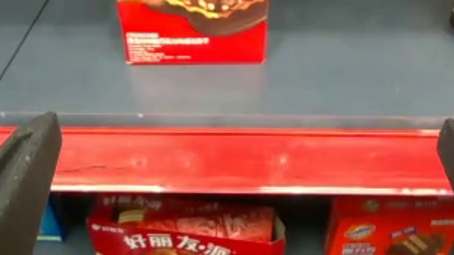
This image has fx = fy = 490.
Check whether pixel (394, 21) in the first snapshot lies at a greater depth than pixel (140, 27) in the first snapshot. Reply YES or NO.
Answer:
YES.
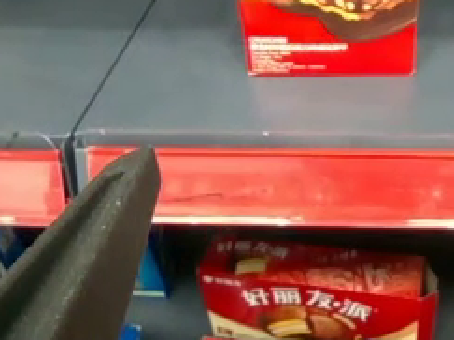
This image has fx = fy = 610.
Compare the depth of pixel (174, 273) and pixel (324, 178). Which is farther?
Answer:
Pixel (174, 273).
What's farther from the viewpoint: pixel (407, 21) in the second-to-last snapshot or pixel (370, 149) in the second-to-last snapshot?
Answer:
Pixel (407, 21) in the second-to-last snapshot.
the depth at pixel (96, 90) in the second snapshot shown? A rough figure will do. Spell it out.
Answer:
Three hundred thirty-seven millimetres.
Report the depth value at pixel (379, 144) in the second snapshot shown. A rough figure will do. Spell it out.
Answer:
Two hundred seventy-seven millimetres.
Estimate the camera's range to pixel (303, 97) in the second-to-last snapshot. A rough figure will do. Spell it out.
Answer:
Two hundred eighty-eight millimetres.
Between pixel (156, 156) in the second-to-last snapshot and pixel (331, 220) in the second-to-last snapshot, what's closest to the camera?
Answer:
Pixel (156, 156) in the second-to-last snapshot.
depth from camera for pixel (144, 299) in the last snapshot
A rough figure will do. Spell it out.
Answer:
Six hundred ninety-four millimetres.
